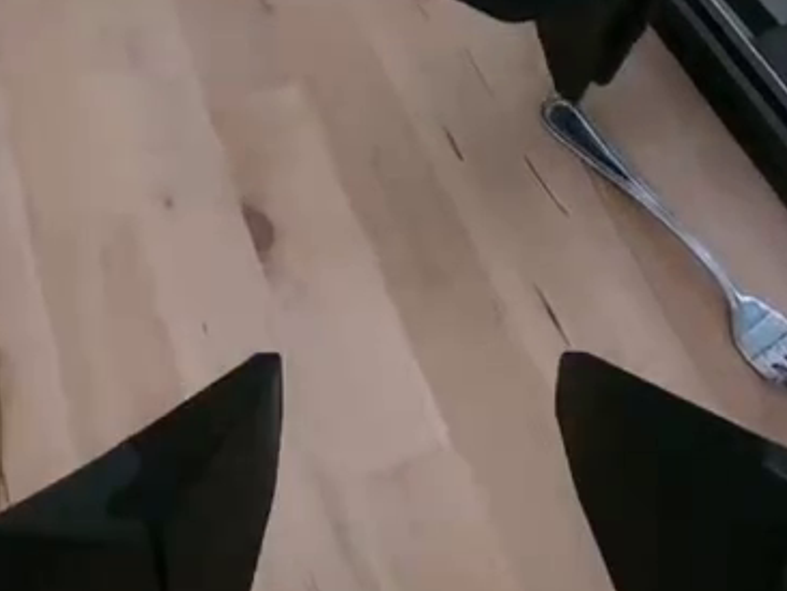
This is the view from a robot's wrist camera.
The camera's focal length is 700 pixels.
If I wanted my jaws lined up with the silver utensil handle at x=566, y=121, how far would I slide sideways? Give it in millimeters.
right 88
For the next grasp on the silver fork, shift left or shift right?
right
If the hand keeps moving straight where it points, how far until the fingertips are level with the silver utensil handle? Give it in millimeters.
232
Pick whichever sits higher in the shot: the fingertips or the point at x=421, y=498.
the fingertips
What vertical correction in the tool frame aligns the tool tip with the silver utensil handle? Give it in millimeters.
up 2
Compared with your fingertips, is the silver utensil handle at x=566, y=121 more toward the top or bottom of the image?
top
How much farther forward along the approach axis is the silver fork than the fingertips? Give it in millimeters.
151
